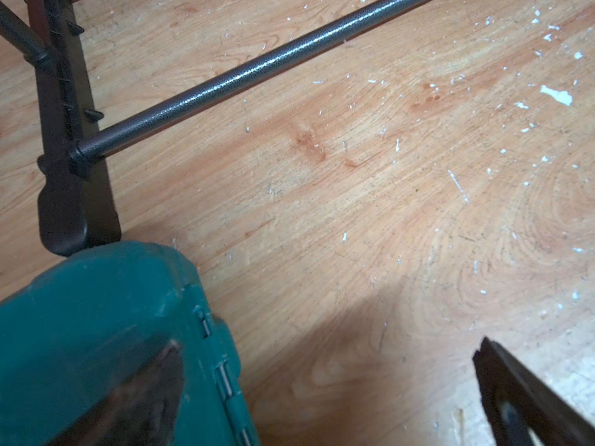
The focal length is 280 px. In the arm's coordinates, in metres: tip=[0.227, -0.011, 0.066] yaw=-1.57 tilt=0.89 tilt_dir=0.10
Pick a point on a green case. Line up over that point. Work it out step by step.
Green case: pixel (41, 348)
Going straight down, the gripper lands at: (332, 348)
Error right in the image ≈ -0.104 m
Error up in the image ≈ 0.003 m
Image right, in the arm's axes = (cos(yaw), sin(yaw)) = (cos(-1.57), sin(-1.57)) = (0.001, -1.000)
Image up, in the arm's axes = (-sin(yaw), cos(yaw)) = (1.000, 0.001)
Move = error right × image right + error up × image up = -0.104 × (0.001, -1.000) + 0.003 × (1.000, 0.001) = (0.003, 0.104) m
Target = tip + move = (0.227, -0.011) + (0.003, 0.104) = (0.230, 0.093) m
Distance to move = √(0.003² + 0.104²) = 0.104 m
Lined up already (within 0.02 m)? 0.104 ≥ 0.02, so no
